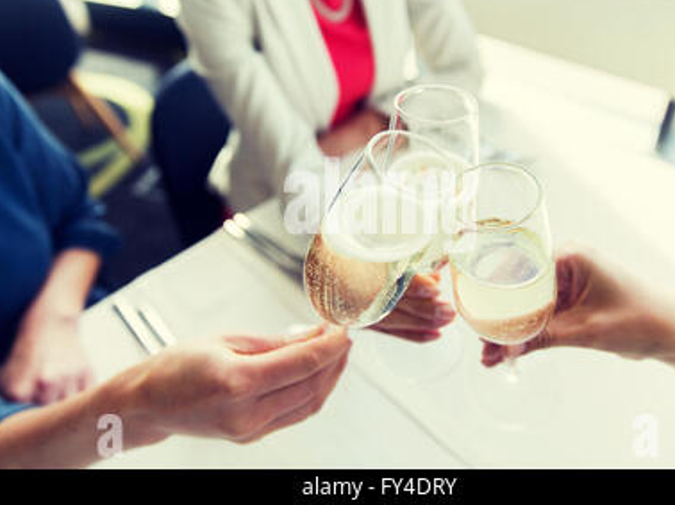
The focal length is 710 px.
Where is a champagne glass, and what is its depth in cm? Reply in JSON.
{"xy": [461, 145], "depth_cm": 54.8}
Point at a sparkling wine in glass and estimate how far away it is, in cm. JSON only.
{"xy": [504, 273], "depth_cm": 48.9}
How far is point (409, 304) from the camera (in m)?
0.544
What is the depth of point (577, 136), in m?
0.779
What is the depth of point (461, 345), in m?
0.576
